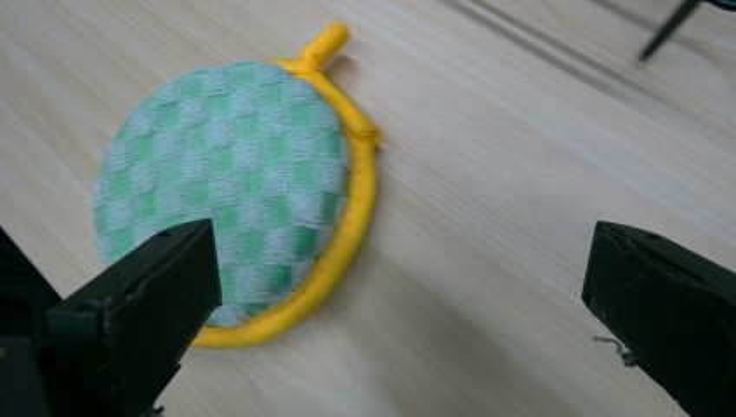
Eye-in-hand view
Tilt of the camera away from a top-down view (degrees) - 17 deg
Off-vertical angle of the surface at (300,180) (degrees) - 87 deg
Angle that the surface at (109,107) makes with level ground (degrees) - 0 deg
